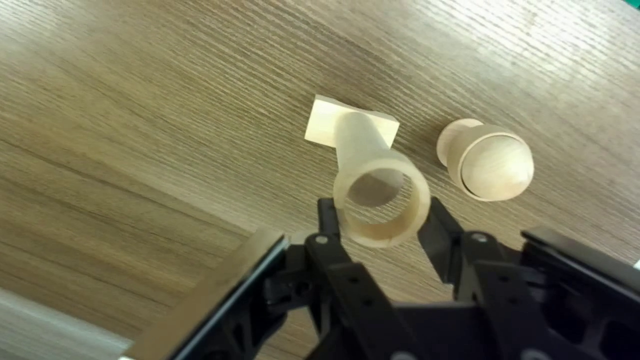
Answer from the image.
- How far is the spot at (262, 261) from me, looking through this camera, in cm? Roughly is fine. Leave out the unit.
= 11
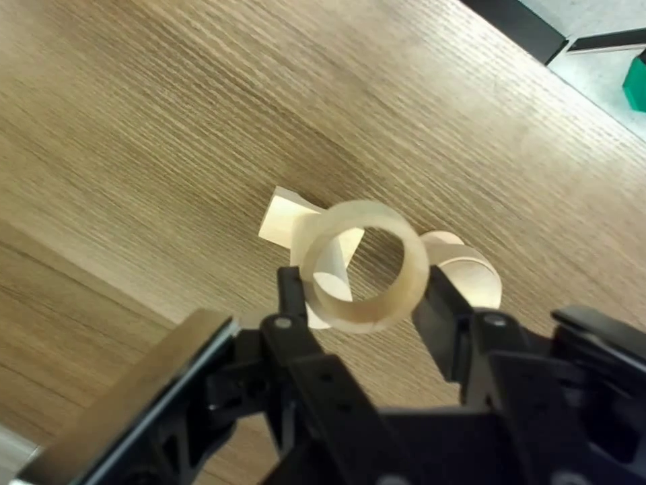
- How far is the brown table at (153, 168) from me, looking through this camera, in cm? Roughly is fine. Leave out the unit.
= 33
